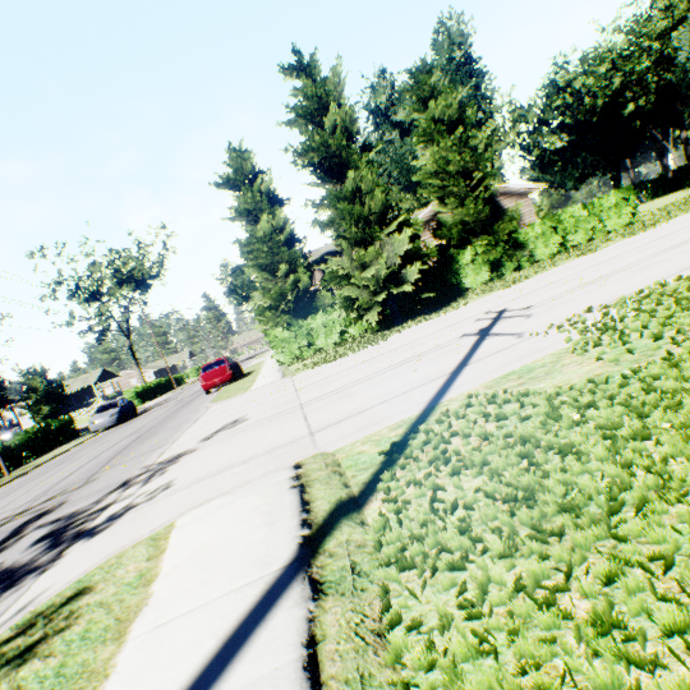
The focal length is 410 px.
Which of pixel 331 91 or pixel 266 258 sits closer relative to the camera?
pixel 331 91

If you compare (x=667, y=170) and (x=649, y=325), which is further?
(x=667, y=170)

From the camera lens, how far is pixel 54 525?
6.60 metres

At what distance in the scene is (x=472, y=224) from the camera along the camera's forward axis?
22086 mm

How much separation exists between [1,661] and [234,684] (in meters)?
2.29

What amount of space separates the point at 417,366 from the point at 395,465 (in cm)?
433

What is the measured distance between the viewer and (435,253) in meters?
17.0

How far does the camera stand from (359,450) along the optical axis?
15.2 ft

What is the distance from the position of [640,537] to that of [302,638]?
67.7 inches

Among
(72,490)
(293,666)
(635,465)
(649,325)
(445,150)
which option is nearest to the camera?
(293,666)

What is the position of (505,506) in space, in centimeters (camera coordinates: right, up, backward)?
(102, -103, -259)

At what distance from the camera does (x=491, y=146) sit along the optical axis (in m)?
52.1

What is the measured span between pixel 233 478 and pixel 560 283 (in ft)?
34.6

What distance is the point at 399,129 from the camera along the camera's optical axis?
7366 cm

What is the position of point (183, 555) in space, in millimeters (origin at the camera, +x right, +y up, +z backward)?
(-1377, -1793, -3488)

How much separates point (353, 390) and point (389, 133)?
76277mm

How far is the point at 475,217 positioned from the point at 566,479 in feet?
70.4

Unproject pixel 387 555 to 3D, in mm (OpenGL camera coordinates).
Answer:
(269, -1316, -2548)

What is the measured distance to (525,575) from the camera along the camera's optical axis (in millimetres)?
1990

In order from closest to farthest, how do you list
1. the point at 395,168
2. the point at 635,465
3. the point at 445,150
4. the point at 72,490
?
the point at 635,465
the point at 72,490
the point at 445,150
the point at 395,168

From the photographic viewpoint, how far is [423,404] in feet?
17.7

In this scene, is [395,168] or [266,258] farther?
[395,168]

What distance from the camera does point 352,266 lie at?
1711 cm
